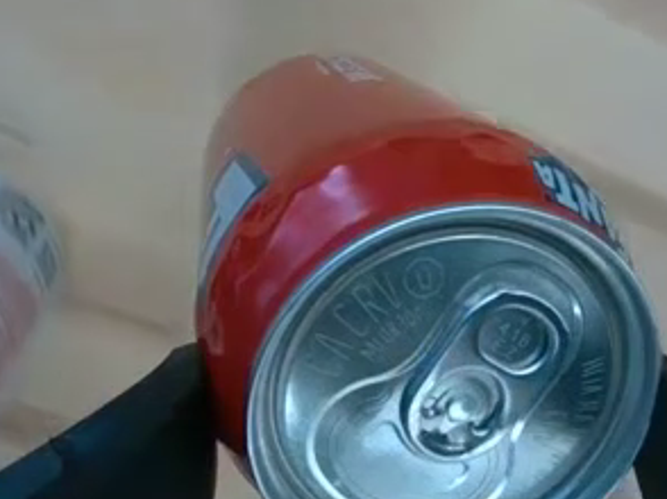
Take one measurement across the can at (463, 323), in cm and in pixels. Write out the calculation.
True size: about 5.9 cm
Edges: (197, 307), (657, 336)
Apparent size = sqrt((657 - 197)^2 + (336 - 307)^2) = 461 px
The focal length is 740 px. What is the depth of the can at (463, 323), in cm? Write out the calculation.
Distance = focal length * true size / apparent size = 740 * 5.9 / 461 = 9.5 cm
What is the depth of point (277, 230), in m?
0.090
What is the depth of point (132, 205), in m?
0.253
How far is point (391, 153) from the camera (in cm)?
9.0
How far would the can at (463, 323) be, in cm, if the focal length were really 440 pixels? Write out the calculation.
Distance = focal length * true size / apparent size = 440 * 5.9 / 461 = 5.6 cm
